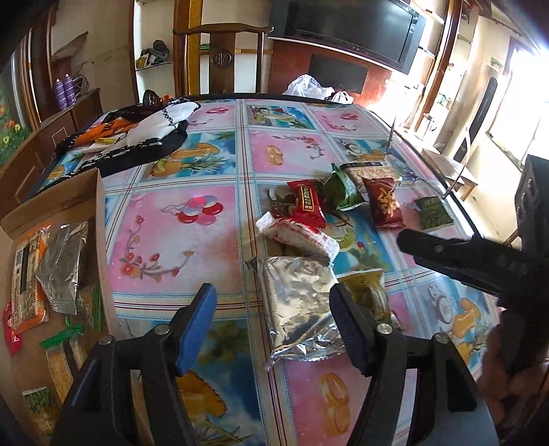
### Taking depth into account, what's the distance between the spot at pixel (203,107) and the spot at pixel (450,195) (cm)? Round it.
About 54 cm, straight-line.

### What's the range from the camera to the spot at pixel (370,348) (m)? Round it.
Looks like 0.07 m.

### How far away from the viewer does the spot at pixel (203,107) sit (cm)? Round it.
Approximately 39 cm.

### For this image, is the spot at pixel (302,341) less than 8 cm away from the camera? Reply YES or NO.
NO

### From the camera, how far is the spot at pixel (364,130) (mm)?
I'd say 386 mm.

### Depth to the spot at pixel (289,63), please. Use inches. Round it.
The camera is 45 in from the spot at pixel (289,63).

